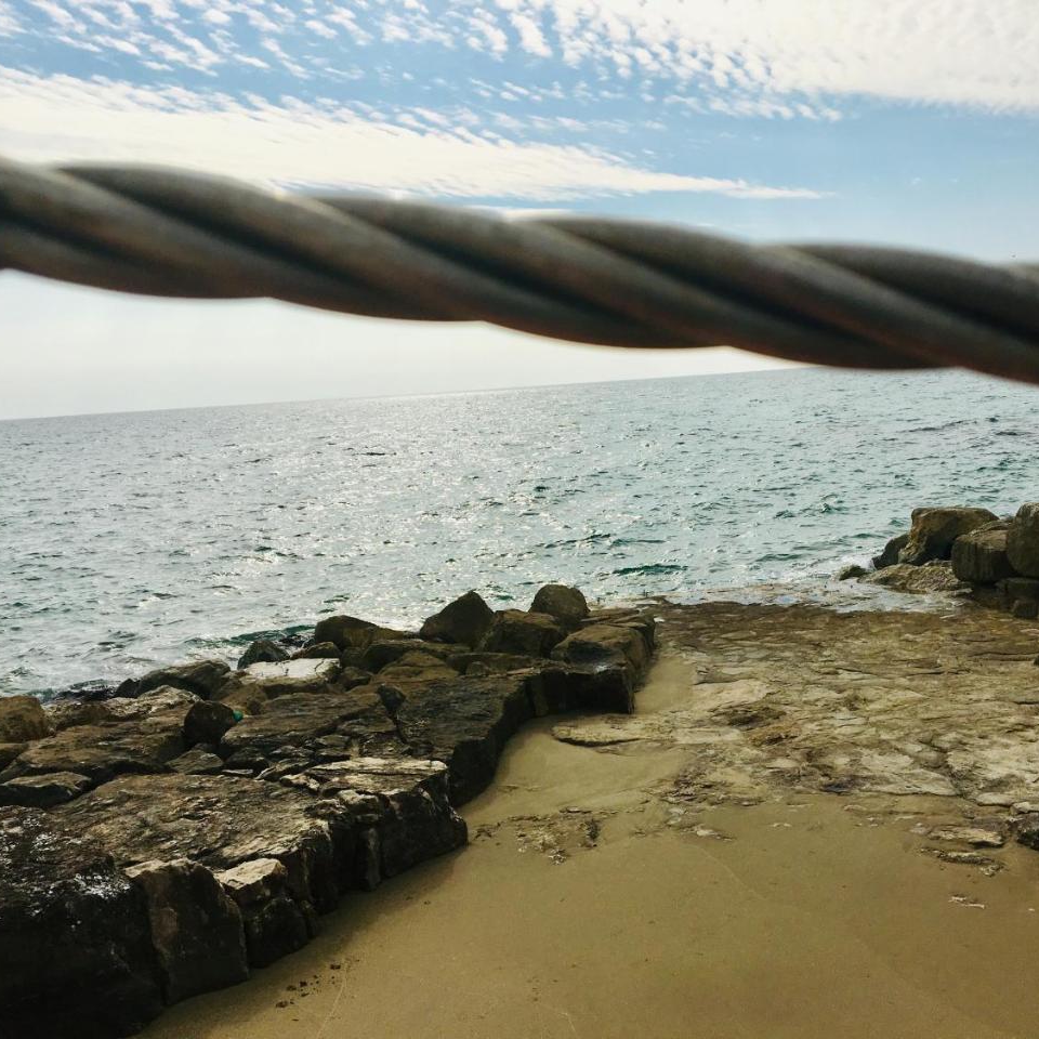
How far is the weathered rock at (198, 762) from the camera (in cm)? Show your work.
Opposite edges: (166, 764), (224, 764)
Real span ≈ 34.5 cm
Span in the image = 224 - 166 = 58 px
Focal length ≈ 930 px
Depth = focal length · real span / span in the image = 930 · 34.5 / 58 = 553.2 cm
